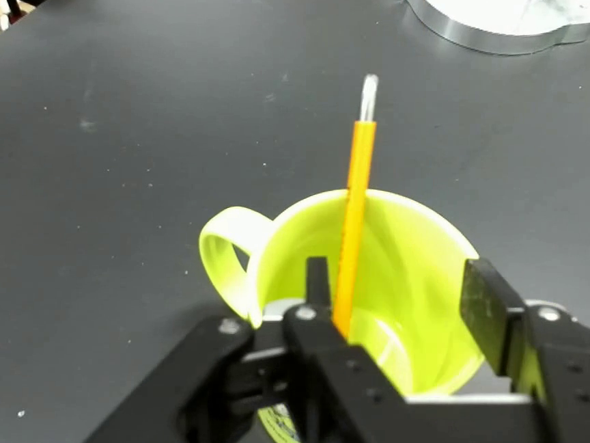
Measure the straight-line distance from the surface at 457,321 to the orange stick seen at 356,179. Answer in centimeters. 6.7 cm
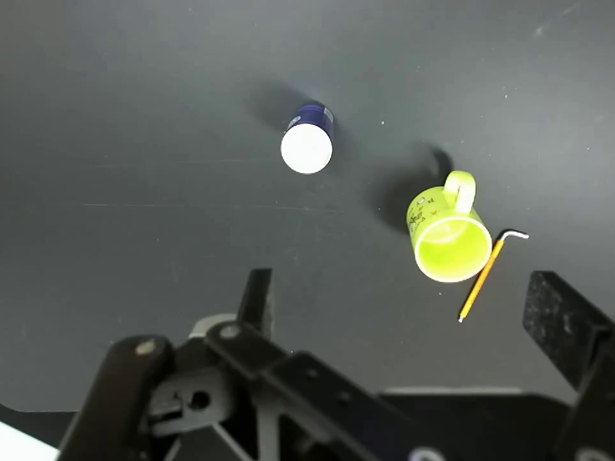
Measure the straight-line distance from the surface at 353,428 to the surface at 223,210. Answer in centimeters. 58.3 cm
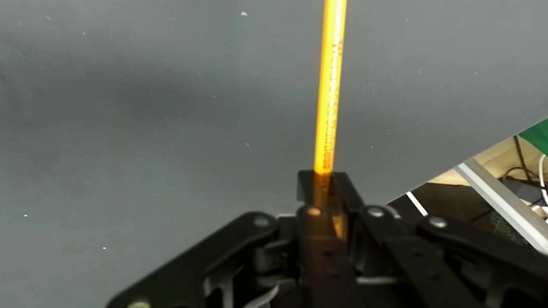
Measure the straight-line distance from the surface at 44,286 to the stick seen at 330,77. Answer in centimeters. 37.3 cm
